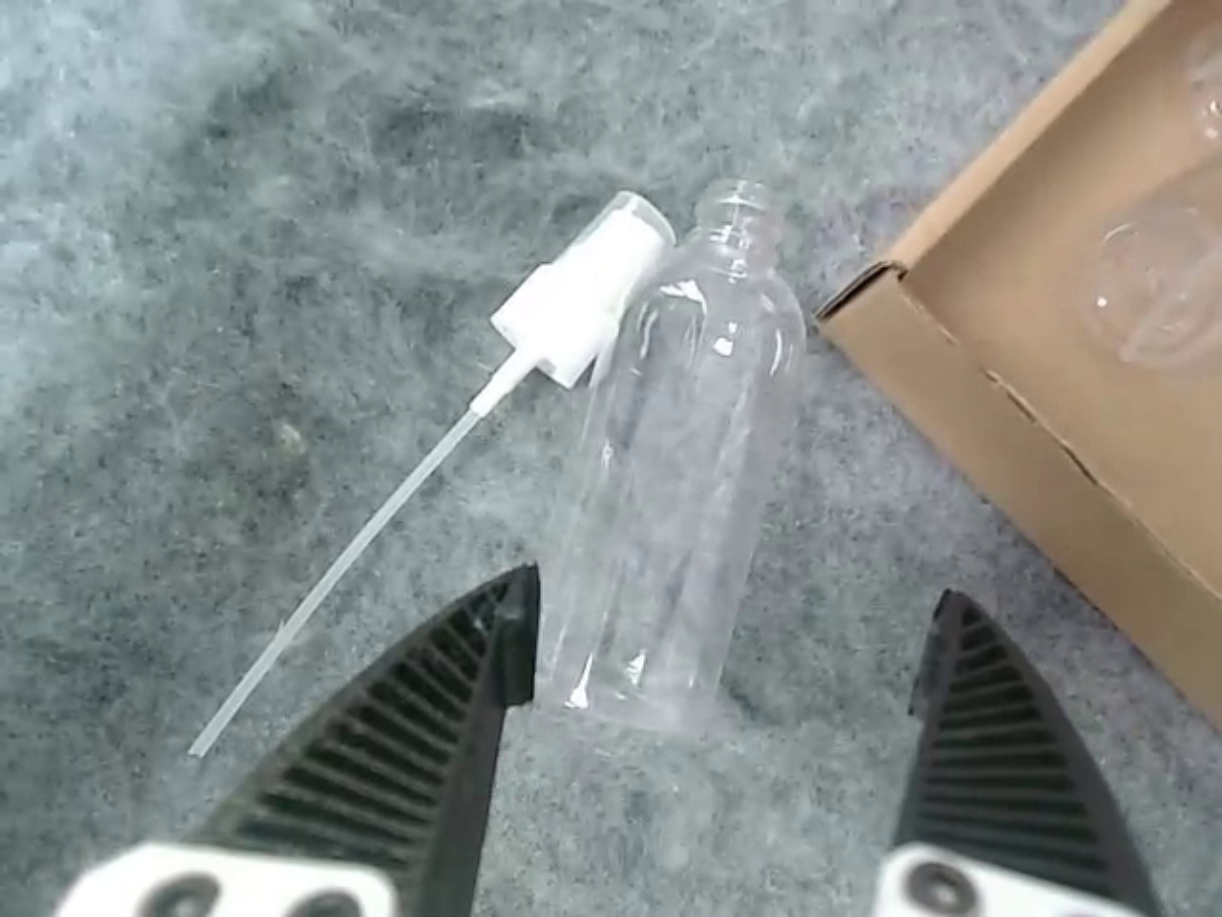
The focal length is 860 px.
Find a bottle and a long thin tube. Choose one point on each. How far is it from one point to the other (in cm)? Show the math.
Bottle: at (659, 507), depth ~ 20.0 cm
Long thin tube: at (302, 612), depth ~ 19.7 cm
Offset in the image plane ~ 8.5 cm
Depth offset = 20.0 - 19.7 = 0.3 cm
Distance = sqrt(offset in the image plane**2 + depth offset**2) = sqrt(8.5**2 + 0.3**2) = 8.5 cm
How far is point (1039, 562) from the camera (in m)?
0.20
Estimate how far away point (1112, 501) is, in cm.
15.4
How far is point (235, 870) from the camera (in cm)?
7.3
